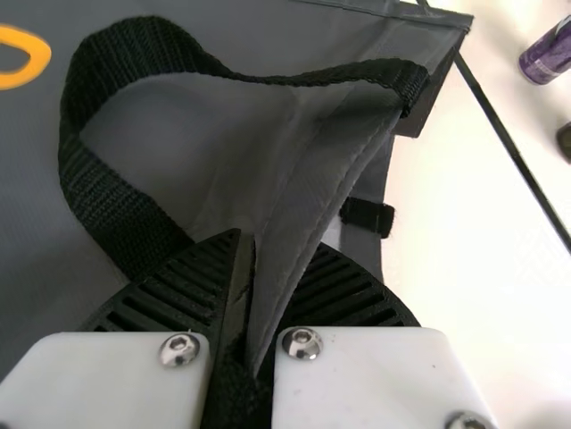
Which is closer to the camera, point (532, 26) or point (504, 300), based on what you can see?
point (504, 300)

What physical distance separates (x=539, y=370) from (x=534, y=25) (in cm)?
49.7

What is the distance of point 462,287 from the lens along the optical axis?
1.175 feet

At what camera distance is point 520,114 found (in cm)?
46.1

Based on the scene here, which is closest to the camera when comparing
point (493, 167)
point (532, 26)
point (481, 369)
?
point (481, 369)

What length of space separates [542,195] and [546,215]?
0.03 metres

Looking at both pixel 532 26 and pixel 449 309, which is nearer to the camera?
pixel 449 309

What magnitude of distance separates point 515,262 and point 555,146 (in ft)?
0.63

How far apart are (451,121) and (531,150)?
12.3 cm

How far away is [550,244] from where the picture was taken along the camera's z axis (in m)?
0.41

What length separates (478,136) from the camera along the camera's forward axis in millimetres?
428

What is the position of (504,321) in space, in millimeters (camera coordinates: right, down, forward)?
(229, 117, 359)

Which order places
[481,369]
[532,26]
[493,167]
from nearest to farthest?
[481,369], [493,167], [532,26]

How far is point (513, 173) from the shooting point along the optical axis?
0.43 metres

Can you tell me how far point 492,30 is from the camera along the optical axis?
0.50 m

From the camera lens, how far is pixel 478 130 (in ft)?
1.42

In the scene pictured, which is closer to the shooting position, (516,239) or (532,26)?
(516,239)

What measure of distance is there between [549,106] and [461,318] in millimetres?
345

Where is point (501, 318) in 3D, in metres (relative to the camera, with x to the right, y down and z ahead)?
(0.226, 0.114, 0.360)

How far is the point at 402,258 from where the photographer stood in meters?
0.35

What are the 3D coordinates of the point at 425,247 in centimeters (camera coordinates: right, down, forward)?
(14.5, 4.0, 36.0)

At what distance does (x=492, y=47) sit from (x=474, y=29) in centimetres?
3.6

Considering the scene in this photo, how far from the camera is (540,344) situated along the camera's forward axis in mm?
363
